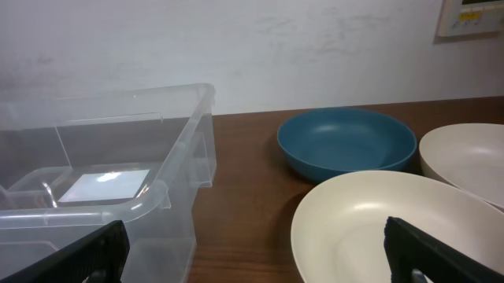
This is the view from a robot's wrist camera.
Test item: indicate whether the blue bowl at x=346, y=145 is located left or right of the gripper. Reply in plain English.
In this image, the blue bowl at x=346, y=145 sits on the gripper's right.
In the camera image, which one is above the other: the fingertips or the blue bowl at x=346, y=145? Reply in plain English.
The blue bowl at x=346, y=145 appears above the fingertips in the camera image.
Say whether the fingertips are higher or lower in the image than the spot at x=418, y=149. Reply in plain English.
In the image, the fingertips appear lower than the spot at x=418, y=149.
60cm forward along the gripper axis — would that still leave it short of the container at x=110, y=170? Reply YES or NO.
NO.
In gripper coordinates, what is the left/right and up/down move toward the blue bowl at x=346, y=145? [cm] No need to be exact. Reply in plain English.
In gripper coordinates, pointing the fingers straight at the blue bowl at x=346, y=145 calls for a shift of 17cm right and 13cm down.
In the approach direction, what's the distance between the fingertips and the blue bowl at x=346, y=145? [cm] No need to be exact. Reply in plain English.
The axial distance from the jaws to the blue bowl at x=346, y=145 is 34cm.
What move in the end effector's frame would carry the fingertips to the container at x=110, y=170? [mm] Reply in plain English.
In the tool frame, the offset from the fingertips to the container at x=110, y=170 is 252mm left, 167mm down and 319mm forward.
